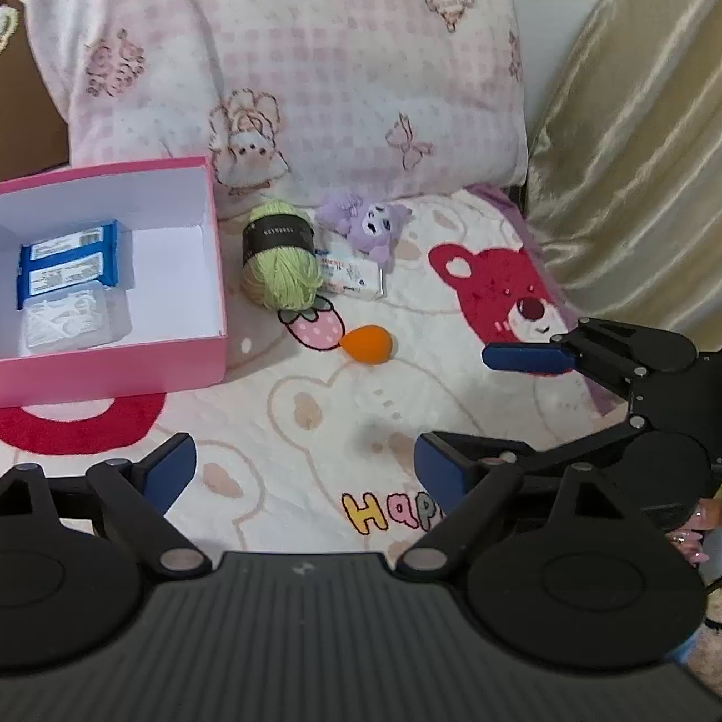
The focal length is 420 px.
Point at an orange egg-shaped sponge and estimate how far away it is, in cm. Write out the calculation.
Pixel: (368, 344)
Endpoints: (340, 344), (392, 344)
Size in the image = 392 − 340 = 52 px
True size ≈ 5.4 cm
Depth = focal length × true size ÷ size in the image = 420 × 5.4 ÷ 52 = 43.6 cm
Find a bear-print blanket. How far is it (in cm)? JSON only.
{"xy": [306, 435], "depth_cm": 38.4}
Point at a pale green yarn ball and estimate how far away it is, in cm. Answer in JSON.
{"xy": [282, 279], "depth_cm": 39.1}
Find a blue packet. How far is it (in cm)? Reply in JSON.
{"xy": [81, 256], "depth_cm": 39.3}
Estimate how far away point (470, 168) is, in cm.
52.0
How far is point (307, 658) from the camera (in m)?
0.043
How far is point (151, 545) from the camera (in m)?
0.065
